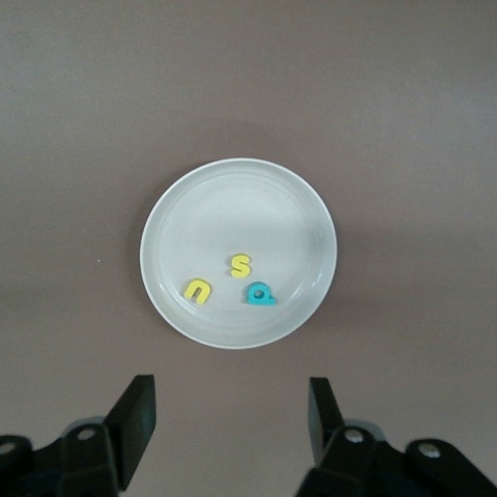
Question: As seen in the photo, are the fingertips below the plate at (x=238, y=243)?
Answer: Yes.

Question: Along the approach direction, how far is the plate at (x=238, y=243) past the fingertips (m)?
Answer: Roughly 0.261 metres.

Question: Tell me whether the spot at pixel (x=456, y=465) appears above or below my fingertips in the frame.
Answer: Below.

